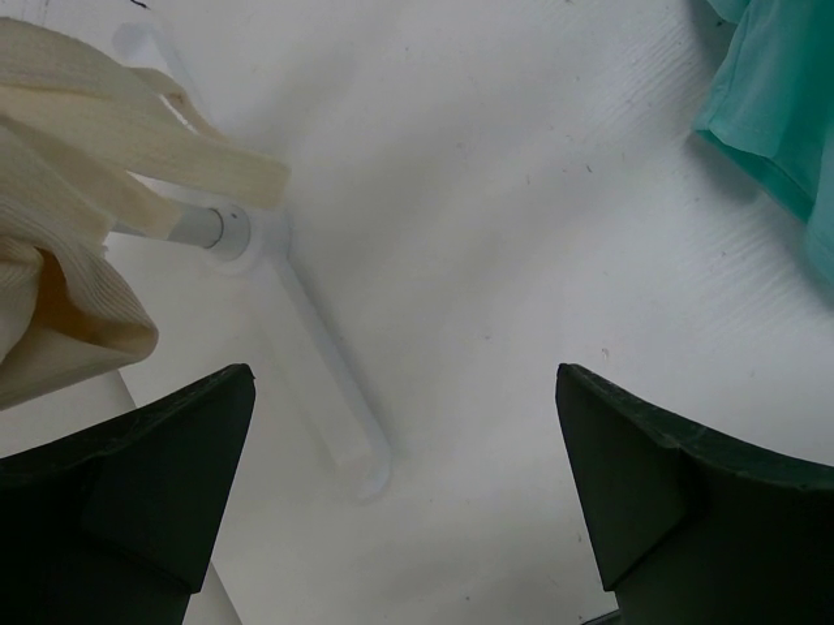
- TCP to the teal t-shirt at pixel (765, 113) along tool axis (centimetres): 11.0
- the teal t-shirt at pixel (765, 113) lateral offset (centimetres): right by 14.5
